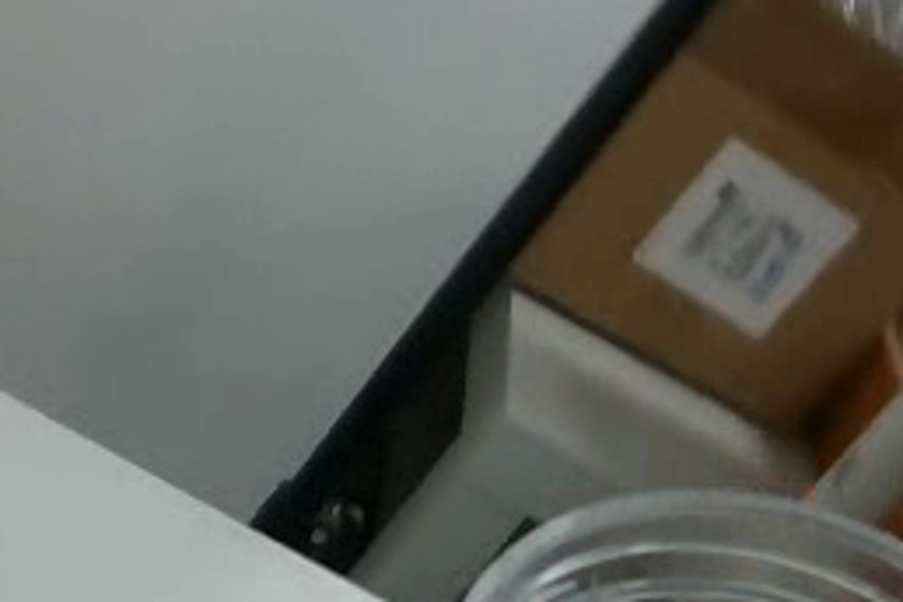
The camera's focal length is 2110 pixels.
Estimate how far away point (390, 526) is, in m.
1.316
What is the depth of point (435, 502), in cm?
125.7
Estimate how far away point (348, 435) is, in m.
0.946
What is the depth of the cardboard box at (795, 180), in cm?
129.9
